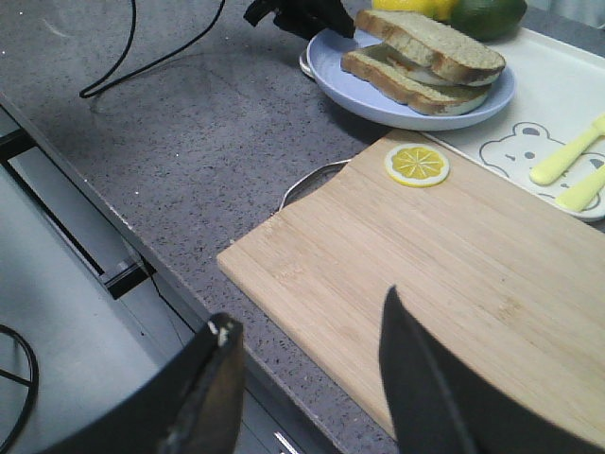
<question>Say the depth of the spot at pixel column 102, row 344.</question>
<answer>About 129.3 centimeters.</answer>
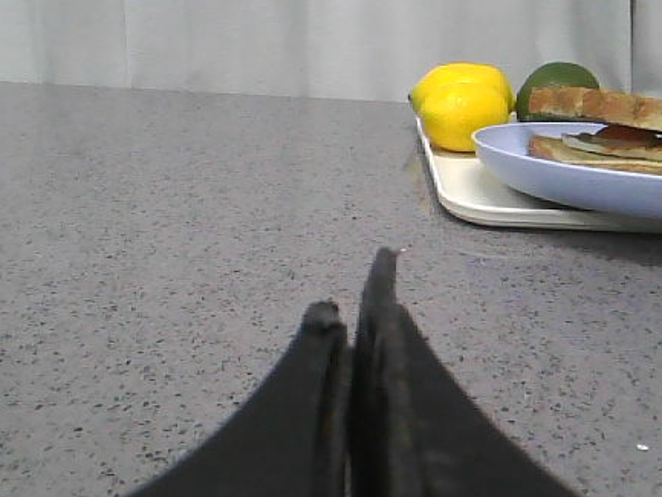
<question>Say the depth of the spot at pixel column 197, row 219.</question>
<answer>About 45.4 centimeters.</answer>
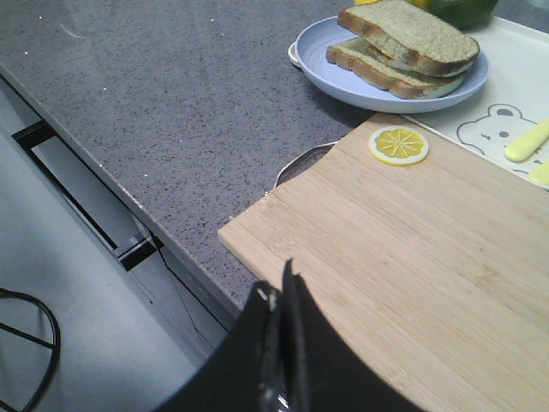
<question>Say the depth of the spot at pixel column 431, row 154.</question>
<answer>About 41.7 centimeters.</answer>
